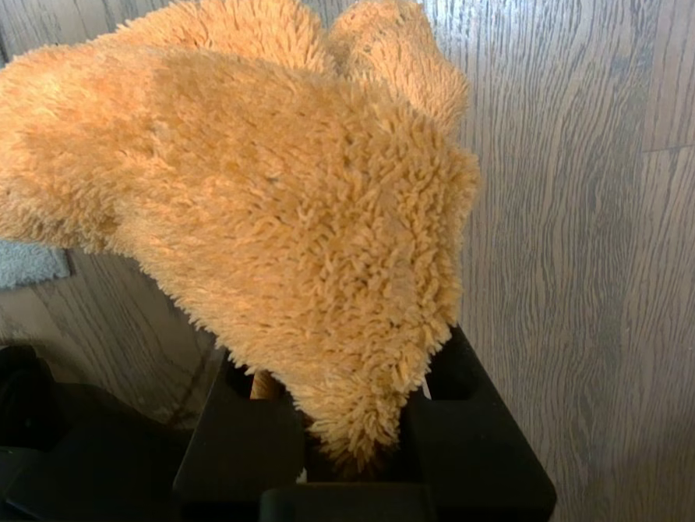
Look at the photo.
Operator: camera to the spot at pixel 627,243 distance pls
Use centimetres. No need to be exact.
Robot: 51 centimetres
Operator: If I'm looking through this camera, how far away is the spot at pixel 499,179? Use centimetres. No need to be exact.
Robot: 47 centimetres
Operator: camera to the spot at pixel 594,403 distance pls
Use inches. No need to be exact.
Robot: 23 inches
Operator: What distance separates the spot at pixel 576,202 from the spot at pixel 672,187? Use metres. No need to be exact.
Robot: 0.09 metres
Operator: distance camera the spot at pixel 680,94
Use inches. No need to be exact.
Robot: 18 inches
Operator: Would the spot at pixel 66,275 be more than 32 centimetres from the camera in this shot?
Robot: yes
